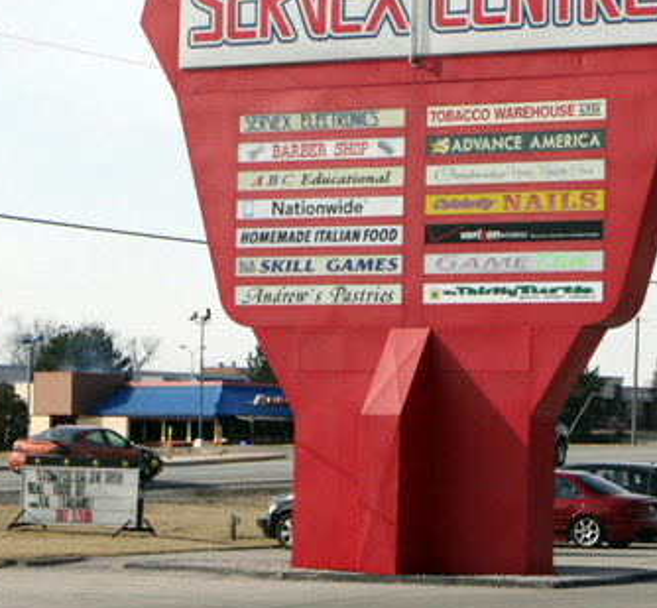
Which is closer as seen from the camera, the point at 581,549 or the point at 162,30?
the point at 162,30

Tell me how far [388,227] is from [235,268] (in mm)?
2471

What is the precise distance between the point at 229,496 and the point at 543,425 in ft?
71.6

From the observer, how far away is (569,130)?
2220cm

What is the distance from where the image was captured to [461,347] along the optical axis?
22621 mm

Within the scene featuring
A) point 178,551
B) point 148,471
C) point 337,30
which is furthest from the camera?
point 148,471

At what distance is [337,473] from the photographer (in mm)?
23274

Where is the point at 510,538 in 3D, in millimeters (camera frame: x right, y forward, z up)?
(2450, 22387, -3145)

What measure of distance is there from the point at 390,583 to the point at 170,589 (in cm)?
299

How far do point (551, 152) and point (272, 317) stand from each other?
15.5 feet

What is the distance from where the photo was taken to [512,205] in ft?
73.9

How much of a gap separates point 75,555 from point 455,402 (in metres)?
7.16

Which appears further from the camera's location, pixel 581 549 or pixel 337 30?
pixel 581 549

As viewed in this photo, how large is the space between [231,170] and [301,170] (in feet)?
3.72

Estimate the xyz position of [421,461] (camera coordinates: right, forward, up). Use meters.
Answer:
(1.28, 22.77, -2.15)

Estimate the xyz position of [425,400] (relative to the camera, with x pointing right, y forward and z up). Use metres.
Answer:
(1.33, 22.68, -1.31)

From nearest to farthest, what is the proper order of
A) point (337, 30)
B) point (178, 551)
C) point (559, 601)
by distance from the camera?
1. point (559, 601)
2. point (337, 30)
3. point (178, 551)

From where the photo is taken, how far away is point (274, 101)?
79.1 ft

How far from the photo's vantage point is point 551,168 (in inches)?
877

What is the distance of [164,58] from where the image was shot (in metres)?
25.0

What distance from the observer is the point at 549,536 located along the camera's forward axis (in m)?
23.0

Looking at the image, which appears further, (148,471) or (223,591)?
(148,471)

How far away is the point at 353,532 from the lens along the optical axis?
23.2 meters
